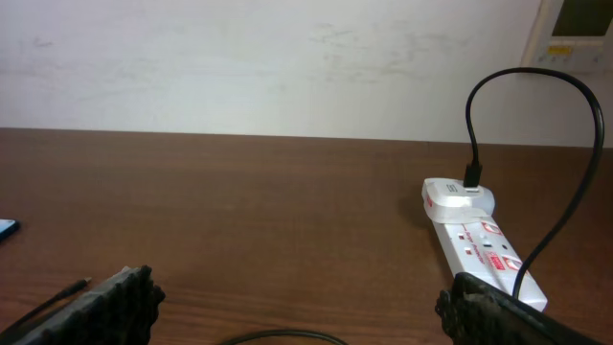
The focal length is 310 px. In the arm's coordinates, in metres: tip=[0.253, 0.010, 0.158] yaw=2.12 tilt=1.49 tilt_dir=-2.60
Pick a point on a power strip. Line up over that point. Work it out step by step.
Power strip: at (480, 253)
Where the gripper would land: below the picture
Gap right in the picture ≈ 0.176 m
Gap up in the picture ≈ 0.168 m
Picture right, in the arm's axes = (cos(yaw), sin(yaw)) = (cos(2.12), sin(2.12)) = (-0.522, 0.853)
Picture up, in the arm's axes = (-sin(yaw), cos(yaw)) = (-0.853, -0.522)
Move = gap right × picture right + gap up × picture up = 0.176 × (-0.522, 0.853) + 0.168 × (-0.853, -0.522) = (-0.235, 0.062) m
New position = tip + move = (0.253, 0.010) + (-0.235, 0.062) = (0.018, 0.072) m
Length of the move = √((-0.235)² + 0.062²) = 0.243 m
Lined up before moving (within 0.02 m)? 0.243 ≥ 0.02, so no
